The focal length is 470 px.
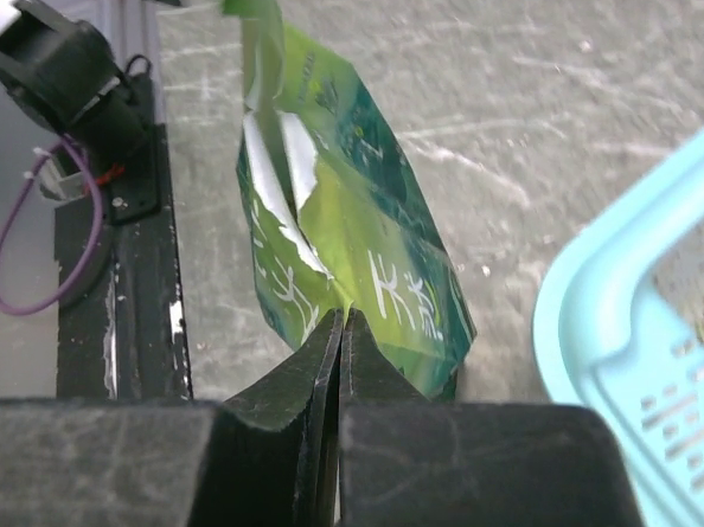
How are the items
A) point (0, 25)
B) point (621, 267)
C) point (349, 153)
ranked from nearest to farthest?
point (349, 153)
point (621, 267)
point (0, 25)

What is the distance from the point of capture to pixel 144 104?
52.8 centimetres

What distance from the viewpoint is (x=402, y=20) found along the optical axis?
511mm

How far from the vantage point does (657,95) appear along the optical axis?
0.406 m

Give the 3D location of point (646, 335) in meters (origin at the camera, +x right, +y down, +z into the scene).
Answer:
(0.146, 0.036, 0.225)

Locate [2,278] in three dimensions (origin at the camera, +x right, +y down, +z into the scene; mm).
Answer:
(-346, 15, 464)

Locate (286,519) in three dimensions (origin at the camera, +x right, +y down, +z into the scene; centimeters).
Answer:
(-0.9, 3.4, 6.1)

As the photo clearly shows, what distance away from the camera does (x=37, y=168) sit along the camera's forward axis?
0.516m

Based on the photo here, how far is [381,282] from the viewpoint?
6.61 inches

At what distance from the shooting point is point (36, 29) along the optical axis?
0.379 m

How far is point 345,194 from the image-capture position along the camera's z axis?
17.0 centimetres

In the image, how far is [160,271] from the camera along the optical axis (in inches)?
17.07

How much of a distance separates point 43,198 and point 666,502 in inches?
22.96

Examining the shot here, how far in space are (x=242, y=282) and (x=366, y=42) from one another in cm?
29.8

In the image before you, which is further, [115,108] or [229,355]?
[115,108]

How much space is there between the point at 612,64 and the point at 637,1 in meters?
0.089

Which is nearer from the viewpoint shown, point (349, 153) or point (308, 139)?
point (308, 139)

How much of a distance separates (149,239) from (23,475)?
455 millimetres

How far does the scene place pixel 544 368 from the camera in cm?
24.4

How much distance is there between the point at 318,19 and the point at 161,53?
19.9 centimetres

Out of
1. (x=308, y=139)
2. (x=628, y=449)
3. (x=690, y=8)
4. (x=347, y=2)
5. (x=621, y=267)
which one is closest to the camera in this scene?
(x=308, y=139)

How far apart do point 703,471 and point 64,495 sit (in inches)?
9.98

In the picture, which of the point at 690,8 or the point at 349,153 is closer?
the point at 349,153
